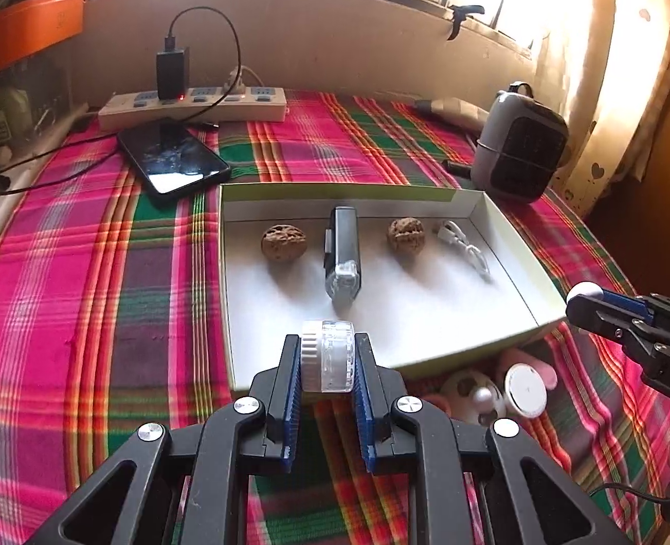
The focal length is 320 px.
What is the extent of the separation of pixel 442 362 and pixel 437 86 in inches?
23.94

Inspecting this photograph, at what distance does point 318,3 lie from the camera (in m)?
0.387

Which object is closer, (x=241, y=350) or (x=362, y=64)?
(x=241, y=350)

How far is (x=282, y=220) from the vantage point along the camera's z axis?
245mm

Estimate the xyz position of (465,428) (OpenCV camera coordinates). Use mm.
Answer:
(35, 42, 72)

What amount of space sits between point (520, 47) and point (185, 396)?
2.842 ft

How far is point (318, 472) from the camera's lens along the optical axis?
0.447ft

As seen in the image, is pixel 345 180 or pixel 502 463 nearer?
pixel 502 463

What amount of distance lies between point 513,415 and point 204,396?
17.2 centimetres

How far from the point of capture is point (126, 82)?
1.231 ft

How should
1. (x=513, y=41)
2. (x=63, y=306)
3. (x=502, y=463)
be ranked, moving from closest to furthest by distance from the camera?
(x=502, y=463)
(x=63, y=306)
(x=513, y=41)

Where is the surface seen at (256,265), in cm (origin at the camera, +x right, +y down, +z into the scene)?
(-5.3, -0.4, 21.0)

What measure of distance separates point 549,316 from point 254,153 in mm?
321

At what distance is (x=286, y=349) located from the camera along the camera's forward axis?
0.108m

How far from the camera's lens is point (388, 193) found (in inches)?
10.03

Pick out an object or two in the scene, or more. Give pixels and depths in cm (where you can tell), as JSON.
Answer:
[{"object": "box", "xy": [505, 227], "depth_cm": 26.0}, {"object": "plaid cloth", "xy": [68, 284], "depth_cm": 16.5}, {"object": "coiled white cable", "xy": [466, 246]}, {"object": "small round clear jar", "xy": [329, 354]}, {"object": "black phone", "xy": [174, 160], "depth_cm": 26.2}, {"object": "power strip", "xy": [194, 107], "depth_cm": 32.5}]

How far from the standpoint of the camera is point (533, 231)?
33.3 centimetres

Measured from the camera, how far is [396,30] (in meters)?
0.450
